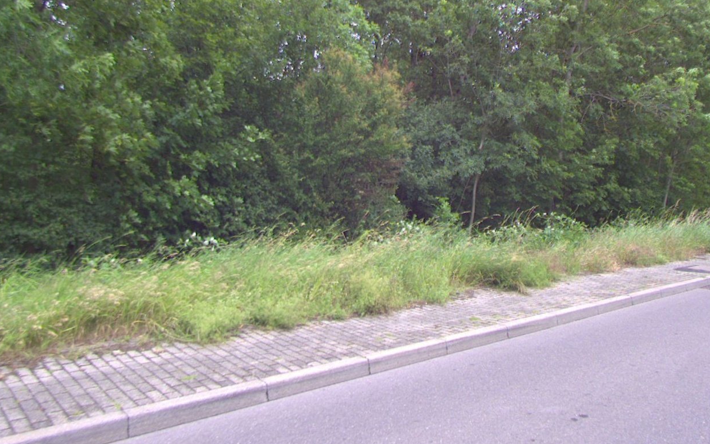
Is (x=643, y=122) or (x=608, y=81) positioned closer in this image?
(x=608, y=81)

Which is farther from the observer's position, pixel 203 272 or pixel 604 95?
pixel 604 95

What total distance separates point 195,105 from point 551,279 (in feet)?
22.9

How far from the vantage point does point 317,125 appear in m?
12.3

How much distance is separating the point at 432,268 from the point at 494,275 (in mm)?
1048

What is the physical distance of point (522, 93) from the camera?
16.1m

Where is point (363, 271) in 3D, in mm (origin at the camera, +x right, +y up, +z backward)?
(101, -602, -7316)

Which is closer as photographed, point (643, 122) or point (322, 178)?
point (322, 178)

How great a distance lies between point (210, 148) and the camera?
11.4 m

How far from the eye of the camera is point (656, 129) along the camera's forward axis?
20078 millimetres

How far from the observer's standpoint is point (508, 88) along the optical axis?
59.7 ft

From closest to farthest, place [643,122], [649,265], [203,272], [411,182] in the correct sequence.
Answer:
[203,272]
[649,265]
[411,182]
[643,122]

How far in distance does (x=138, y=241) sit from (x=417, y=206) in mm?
8746

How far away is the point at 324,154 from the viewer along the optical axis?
11839 mm

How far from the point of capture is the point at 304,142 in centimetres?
1183

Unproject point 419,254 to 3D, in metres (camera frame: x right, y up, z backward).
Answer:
(0.96, -0.46, -8.62)

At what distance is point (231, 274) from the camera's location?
20.8ft

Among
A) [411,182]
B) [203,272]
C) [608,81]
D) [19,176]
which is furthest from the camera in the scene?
[608,81]

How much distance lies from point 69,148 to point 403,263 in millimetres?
6215

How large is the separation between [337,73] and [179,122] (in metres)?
3.56

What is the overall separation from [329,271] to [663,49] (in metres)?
16.5

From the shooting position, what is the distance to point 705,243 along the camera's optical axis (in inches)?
560

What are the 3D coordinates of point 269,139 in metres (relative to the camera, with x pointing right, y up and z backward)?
(-1.98, 1.84, -13.08)
